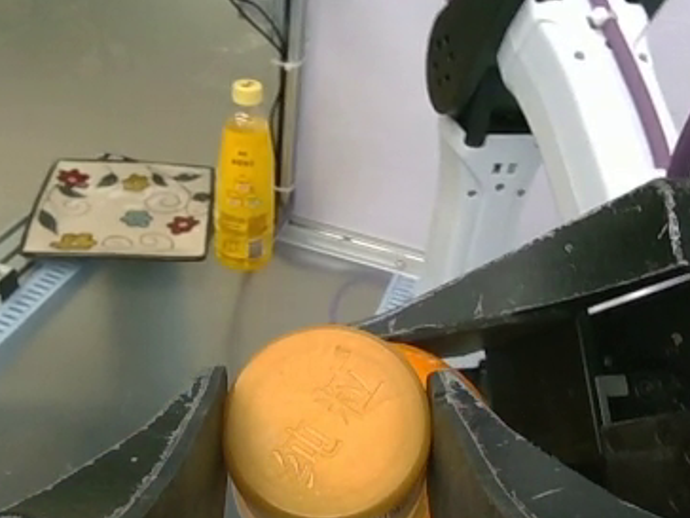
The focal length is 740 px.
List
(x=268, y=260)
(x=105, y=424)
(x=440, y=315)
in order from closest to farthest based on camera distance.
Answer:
(x=440, y=315), (x=105, y=424), (x=268, y=260)

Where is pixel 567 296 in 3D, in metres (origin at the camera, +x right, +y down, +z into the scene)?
(0.051, 0.009, 0.172)

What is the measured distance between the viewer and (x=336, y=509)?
0.386 feet

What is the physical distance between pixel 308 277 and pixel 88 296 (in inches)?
9.77

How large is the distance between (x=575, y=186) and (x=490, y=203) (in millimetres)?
154

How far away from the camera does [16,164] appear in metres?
1.102

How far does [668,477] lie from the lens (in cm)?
15.7

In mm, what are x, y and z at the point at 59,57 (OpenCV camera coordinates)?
(-380, -267, 992)

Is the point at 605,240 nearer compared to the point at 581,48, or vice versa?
the point at 605,240

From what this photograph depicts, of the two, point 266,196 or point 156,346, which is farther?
point 266,196

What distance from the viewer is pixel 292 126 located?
87.7 cm

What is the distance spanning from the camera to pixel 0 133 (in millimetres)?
1096

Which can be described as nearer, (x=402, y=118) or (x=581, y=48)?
(x=581, y=48)

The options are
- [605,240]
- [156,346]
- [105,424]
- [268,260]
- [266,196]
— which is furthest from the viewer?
[268,260]

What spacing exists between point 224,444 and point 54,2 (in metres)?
0.975

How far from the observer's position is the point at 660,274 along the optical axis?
0.158 metres

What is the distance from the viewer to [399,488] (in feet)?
0.396

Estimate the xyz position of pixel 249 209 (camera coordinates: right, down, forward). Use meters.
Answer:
(-0.105, -0.053, 0.817)

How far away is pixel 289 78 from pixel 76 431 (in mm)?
437

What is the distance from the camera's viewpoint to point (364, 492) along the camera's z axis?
11.9 cm

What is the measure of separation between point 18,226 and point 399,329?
814mm

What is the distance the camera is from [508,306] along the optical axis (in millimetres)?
181

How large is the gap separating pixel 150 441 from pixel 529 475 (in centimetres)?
5.0
